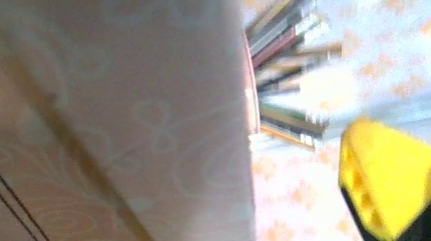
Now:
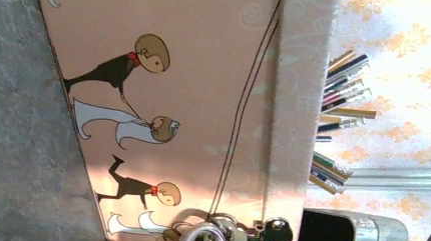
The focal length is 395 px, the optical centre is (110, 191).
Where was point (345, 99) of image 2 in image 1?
[303, 39]
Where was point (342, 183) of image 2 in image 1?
[320, 135]
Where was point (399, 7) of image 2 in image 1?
out of view
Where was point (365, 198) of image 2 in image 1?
hidden
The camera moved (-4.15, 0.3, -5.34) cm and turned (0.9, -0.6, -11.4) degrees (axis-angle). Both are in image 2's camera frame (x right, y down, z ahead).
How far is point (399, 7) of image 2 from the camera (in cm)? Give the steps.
Match in image 1: out of view, so can't triangulate
Estimated depth ≈ 49.6 cm
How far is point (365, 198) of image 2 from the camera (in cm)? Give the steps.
Match in image 1: hidden, so can't triangulate
Estimated depth ≈ 80.4 cm
